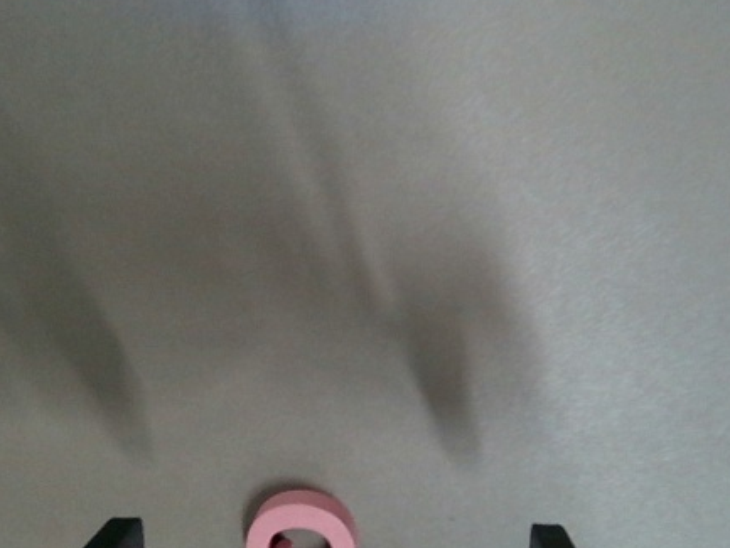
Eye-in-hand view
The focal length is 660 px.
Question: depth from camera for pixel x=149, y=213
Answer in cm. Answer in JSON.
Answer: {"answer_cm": 17.1}

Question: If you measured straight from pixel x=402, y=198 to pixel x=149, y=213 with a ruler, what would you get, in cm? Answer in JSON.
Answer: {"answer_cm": 6.5}

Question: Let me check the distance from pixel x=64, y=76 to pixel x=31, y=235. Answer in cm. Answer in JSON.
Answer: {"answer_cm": 4.2}

